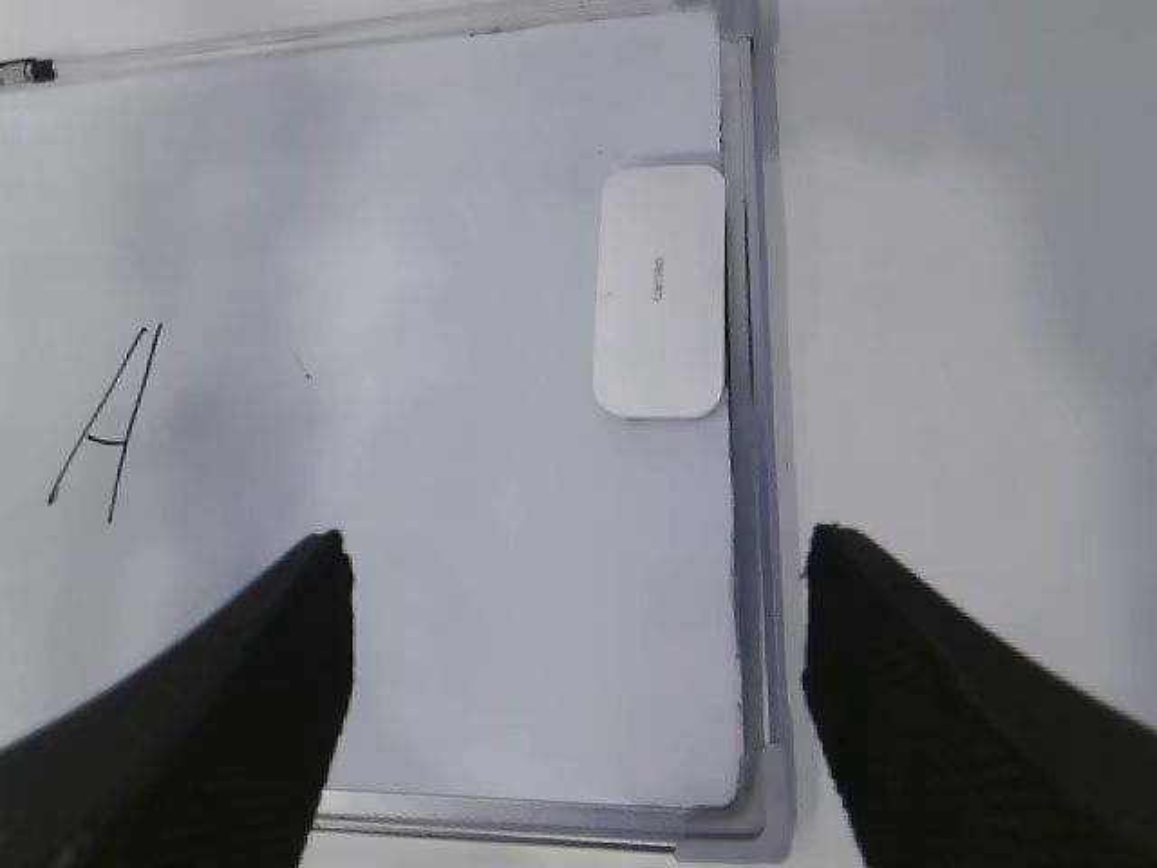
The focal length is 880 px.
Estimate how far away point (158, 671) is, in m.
0.08
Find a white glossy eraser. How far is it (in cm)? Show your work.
Position in the image: (660, 351)
Edges: (597, 292), (724, 292)
Span in the image = 724 − 597 = 127 px
True span ≈ 6.1 cm
Distance = focal length × true span / span in the image = 880 × 6.1 / 127 = 42.3 cm
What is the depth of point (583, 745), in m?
0.41
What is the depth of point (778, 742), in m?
0.38
